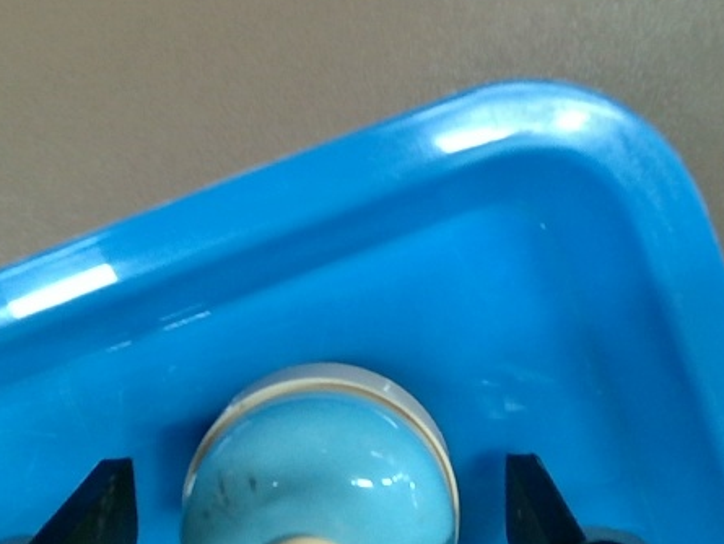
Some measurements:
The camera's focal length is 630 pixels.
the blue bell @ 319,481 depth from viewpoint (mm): 123
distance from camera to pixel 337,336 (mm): 155
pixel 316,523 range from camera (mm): 120
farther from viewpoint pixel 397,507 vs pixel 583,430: pixel 583,430
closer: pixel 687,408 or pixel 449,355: pixel 687,408
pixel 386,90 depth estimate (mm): 155
